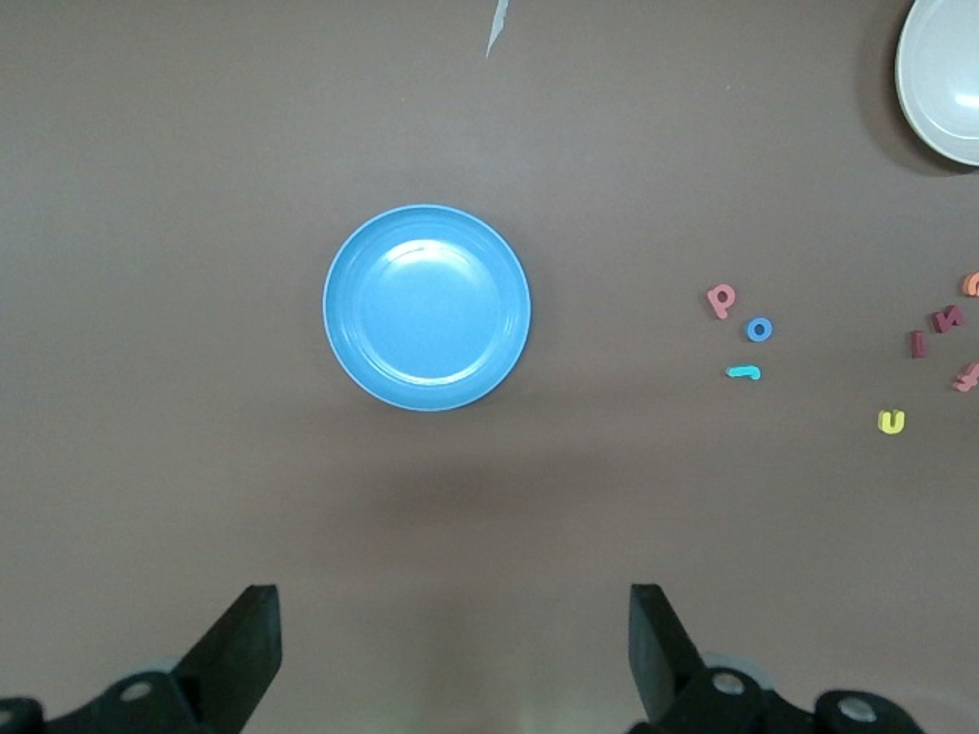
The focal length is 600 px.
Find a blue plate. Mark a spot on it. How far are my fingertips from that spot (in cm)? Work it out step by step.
Where the fingertips would meet: at (457, 597), depth ~ 16.4 cm
Blue plate: at (426, 294), depth ~ 58.2 cm
Forward = object depth - fingertip depth = 58.2 - 16.4 = 41.8 cm
Right of the fingertips ~ -5.7 cm
Down from the fingertips ~ -14.0 cm
Straight-line distance = sqrt(forward**2 + right**2 + down**2) = sqrt(41.8**2 + (-5.7)**2 + (-14.0)**2) = 44.4 cm
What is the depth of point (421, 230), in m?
0.568
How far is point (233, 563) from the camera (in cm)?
63.4
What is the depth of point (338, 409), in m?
0.605
